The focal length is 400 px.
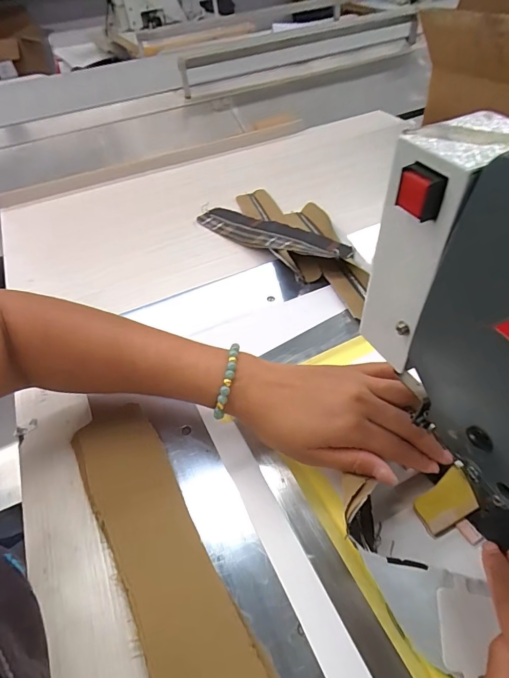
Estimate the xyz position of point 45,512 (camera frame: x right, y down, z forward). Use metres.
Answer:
(-0.171, 0.142, 0.326)

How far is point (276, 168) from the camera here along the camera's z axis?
0.767 meters

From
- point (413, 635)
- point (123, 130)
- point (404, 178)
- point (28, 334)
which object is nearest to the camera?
point (404, 178)

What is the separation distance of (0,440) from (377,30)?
1536 mm

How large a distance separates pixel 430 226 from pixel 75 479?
0.330 meters

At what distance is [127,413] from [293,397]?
166mm

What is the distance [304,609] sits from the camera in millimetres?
264

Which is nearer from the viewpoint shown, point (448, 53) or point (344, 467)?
point (344, 467)

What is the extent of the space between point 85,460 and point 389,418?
0.250 meters

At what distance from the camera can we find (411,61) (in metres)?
1.365

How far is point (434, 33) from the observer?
721mm

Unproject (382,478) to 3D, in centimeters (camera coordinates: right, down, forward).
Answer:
(8.9, 9.8, 27.7)

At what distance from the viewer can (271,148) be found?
80.7 centimetres

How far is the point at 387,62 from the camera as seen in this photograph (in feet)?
4.377

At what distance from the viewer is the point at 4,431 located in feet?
2.652

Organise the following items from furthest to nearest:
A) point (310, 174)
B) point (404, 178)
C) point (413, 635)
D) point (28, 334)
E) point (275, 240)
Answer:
point (310, 174)
point (275, 240)
point (28, 334)
point (413, 635)
point (404, 178)

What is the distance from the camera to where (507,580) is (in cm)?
23.3

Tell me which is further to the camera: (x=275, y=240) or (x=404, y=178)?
(x=275, y=240)

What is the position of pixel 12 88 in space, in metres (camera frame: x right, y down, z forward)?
(-0.879, -0.909, 1.441)

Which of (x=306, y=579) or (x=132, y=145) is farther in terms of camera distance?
(x=132, y=145)

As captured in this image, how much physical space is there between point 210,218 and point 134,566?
0.478 m

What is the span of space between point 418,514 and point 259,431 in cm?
13.2

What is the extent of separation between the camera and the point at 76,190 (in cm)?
68.6
